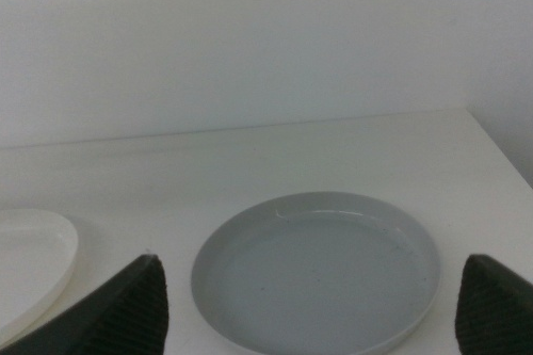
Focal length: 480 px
fingertips to the grey bowl seen at (316, 271), forward component along the gripper's pointing direction only (cm)?
About 22.3 centimeters

Does reaching the grey bowl seen at (316, 271) mean moving the hand left or right?
Right

